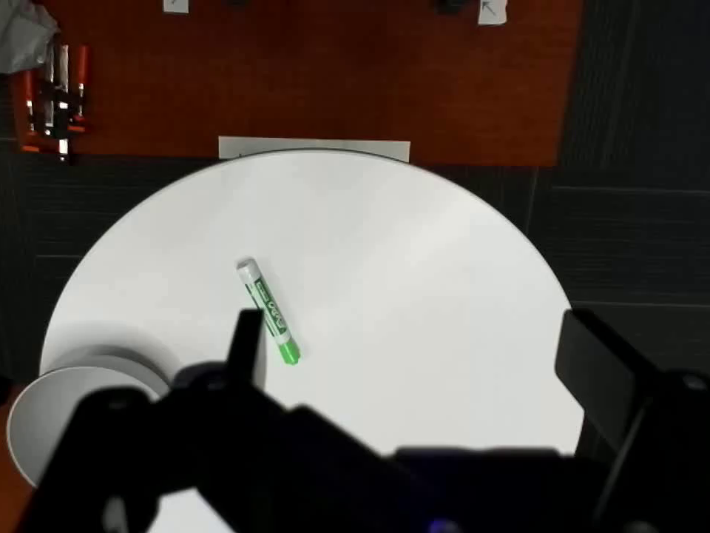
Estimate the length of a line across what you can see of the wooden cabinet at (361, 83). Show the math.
Physical size: about 105.7 cm
Edges: (89, 83), (570, 83)
Size in pixels = 570 - 89 = 481 px
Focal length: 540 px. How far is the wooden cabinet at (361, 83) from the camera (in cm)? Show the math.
Distance = focal length * physical size / size in pixels = 540 * 105.7 / 481 = 118.7 cm
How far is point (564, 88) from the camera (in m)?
1.20
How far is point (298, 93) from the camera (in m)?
1.20
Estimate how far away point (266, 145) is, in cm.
123.5
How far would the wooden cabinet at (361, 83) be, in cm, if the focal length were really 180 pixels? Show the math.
Distance = focal length * physical size / size in pixels = 180 * 105.7 / 481 = 39.6 cm
